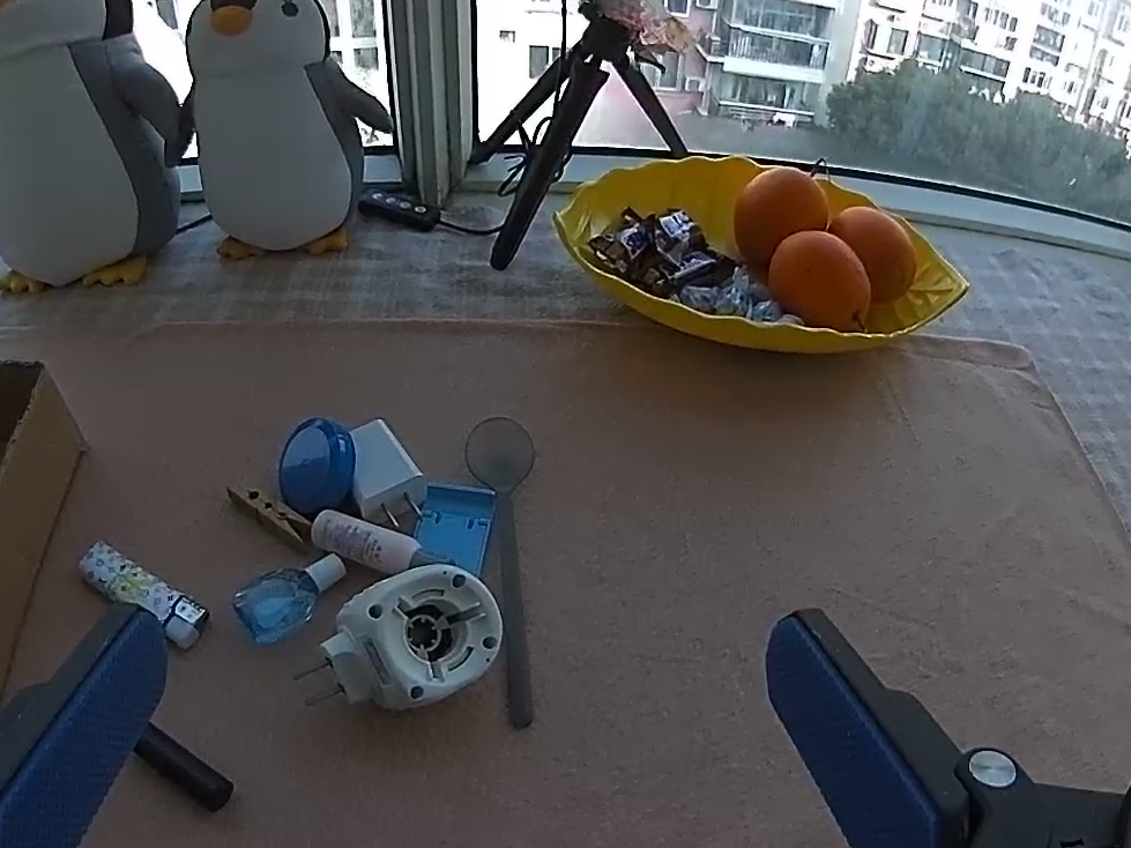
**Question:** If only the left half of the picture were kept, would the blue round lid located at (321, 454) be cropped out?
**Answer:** no

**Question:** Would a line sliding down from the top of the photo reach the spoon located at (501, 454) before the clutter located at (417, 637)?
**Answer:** yes

